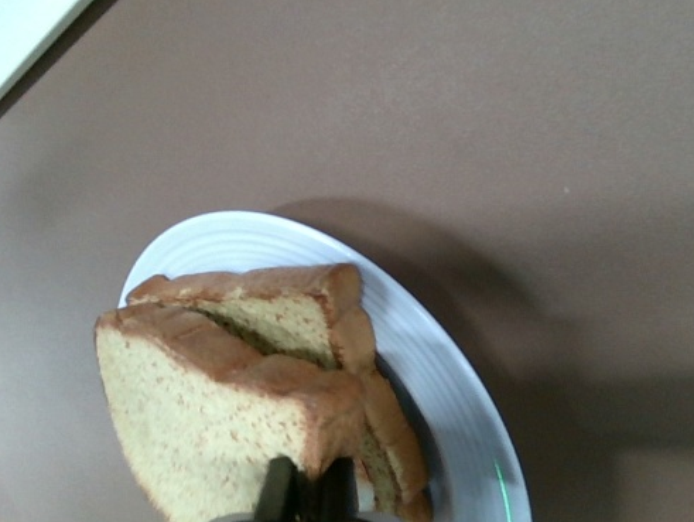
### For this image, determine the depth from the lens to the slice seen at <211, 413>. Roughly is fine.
About 174 millimetres from the camera.

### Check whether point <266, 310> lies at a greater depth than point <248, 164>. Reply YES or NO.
NO

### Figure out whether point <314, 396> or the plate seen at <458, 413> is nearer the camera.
Point <314, 396> is nearer.

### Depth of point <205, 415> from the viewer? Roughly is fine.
It's roughly 176 millimetres from the lens.

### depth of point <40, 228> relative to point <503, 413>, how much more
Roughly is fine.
157 millimetres, approximately.

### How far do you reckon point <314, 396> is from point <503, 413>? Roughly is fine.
Somewhere around 86 millimetres.

